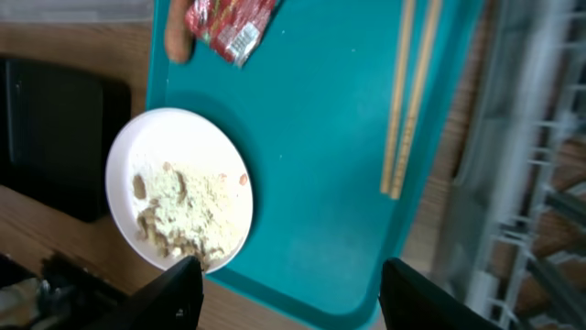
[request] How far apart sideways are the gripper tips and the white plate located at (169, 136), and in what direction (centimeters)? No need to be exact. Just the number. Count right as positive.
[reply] -14
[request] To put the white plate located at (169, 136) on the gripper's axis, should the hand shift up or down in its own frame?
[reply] down
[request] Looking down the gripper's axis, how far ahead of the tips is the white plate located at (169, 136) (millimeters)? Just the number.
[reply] 244
